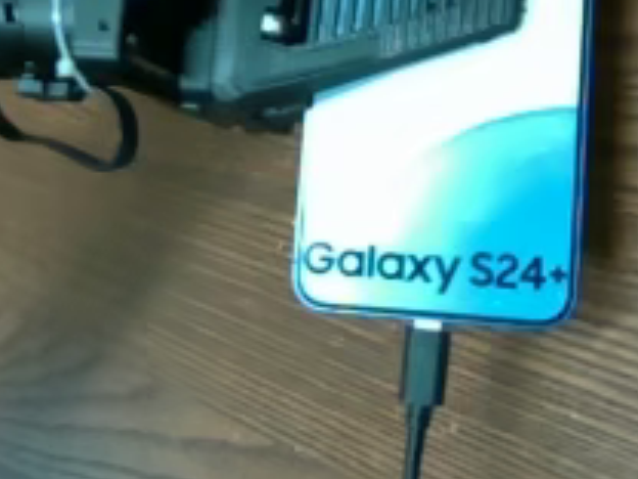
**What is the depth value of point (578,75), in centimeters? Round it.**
25

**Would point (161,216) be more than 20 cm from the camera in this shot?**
yes

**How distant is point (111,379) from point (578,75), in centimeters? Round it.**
27

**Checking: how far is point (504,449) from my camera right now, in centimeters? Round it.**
30

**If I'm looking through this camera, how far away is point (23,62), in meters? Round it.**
0.29

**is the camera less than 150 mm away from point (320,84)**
no

